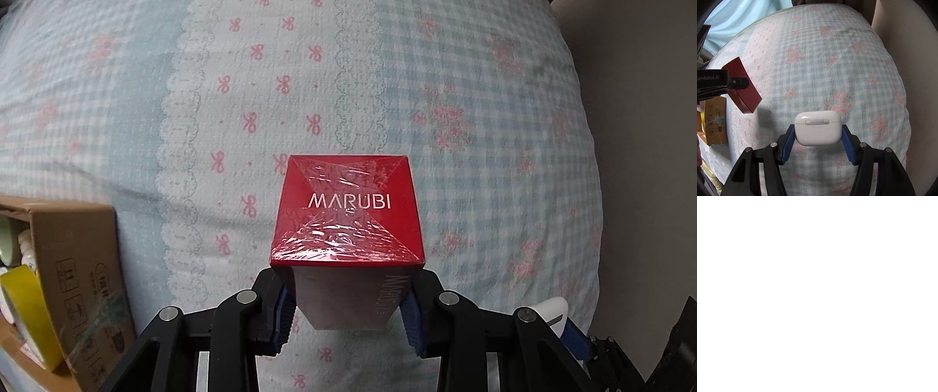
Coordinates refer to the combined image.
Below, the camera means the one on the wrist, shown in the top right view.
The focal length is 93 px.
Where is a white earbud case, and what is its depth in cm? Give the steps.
Position in the image: (818, 128)
Edges: (794, 130), (842, 127)
Size in the image = sqrt((842 - 794)**2 + (130 - 127)**2) = 48 px
Actual size ~ 5.6 cm
Distance = focal length * actual size / size in the image = 93 * 5.6 / 48 = 10.8 cm
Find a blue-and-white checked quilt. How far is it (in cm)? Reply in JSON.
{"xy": [832, 67], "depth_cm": 18.3}
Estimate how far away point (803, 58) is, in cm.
19.8
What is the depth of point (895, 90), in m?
0.16
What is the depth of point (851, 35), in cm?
20.0
